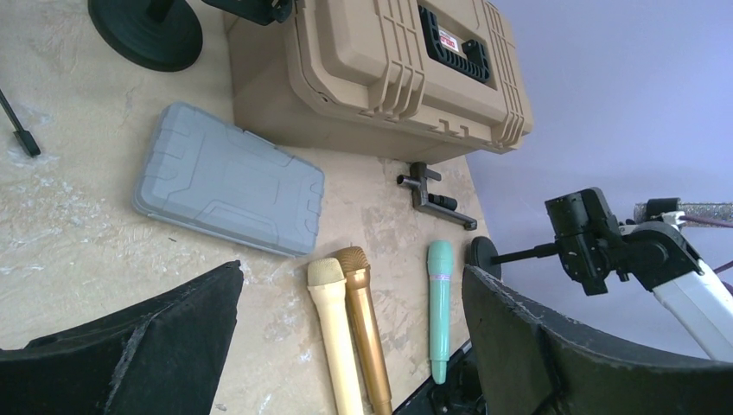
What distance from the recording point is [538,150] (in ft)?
2.59

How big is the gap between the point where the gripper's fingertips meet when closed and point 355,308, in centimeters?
36.3

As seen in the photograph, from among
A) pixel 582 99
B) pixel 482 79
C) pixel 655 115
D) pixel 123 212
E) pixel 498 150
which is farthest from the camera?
pixel 582 99

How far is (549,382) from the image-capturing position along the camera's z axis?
76mm

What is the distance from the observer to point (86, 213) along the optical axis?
0.33m

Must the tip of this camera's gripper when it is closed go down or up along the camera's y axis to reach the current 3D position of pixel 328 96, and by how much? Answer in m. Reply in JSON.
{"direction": "up", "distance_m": 0.125}

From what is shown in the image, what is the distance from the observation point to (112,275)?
33.6cm

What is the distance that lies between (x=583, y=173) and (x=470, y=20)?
1.365 ft

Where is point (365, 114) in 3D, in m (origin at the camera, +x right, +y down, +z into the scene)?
(-0.007, -0.096, 0.371)

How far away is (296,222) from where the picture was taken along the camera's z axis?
0.43 meters

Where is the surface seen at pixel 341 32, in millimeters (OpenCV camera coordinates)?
(-26, -151, 313)

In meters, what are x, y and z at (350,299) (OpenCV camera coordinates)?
(-0.029, 0.118, 0.496)

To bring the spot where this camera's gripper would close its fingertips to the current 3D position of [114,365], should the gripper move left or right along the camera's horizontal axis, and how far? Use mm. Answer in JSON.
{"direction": "left", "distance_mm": 43}

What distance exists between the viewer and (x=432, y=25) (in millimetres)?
422

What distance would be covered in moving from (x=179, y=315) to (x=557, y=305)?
885 mm

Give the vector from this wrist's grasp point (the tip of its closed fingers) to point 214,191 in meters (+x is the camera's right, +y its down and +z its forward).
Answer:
(-0.151, -0.044, 0.224)

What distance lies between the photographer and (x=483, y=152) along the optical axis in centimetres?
86.3

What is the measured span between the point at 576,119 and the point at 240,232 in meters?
0.67

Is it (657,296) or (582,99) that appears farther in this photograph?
(582,99)

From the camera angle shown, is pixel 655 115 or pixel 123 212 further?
pixel 655 115

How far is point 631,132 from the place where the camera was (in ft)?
2.22

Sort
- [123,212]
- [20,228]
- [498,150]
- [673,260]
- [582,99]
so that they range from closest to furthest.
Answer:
[20,228]
[123,212]
[673,260]
[498,150]
[582,99]

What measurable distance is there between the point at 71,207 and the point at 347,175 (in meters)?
0.35

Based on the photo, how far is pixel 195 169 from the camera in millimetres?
364

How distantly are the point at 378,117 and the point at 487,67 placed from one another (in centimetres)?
21.9

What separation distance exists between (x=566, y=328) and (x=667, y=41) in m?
0.77

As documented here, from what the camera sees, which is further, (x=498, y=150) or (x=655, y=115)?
(x=655, y=115)
